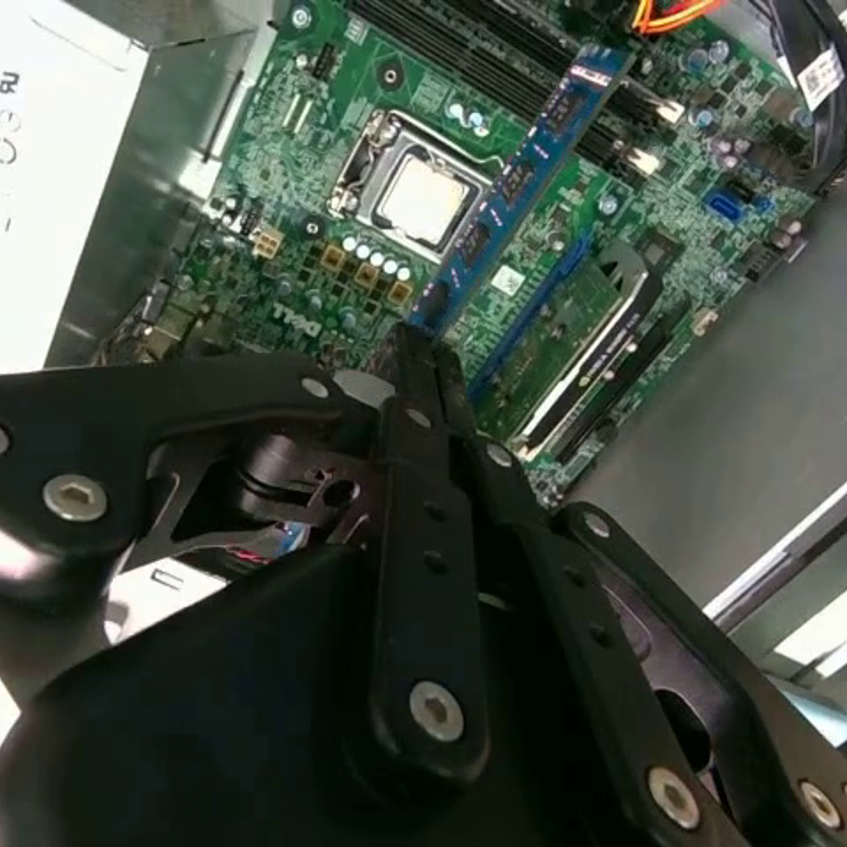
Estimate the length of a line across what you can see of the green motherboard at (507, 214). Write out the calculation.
Real size ≈ 24.9 cm
Endpoints: (241, 113), (730, 299)
Size in the image = √((730 - 241)² + (299 - 113)²) = 523 px
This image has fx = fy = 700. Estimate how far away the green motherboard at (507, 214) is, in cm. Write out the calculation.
Depth = focal length × real size / size in the image = 700 × 24.9 / 523 = 33.3 cm
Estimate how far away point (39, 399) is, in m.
0.082
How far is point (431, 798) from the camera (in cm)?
6.1
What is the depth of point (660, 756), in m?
0.070
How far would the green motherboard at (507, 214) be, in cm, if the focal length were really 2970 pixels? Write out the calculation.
Depth = focal length × real size / size in the image = 2970 × 24.9 / 523 = 141.4 cm
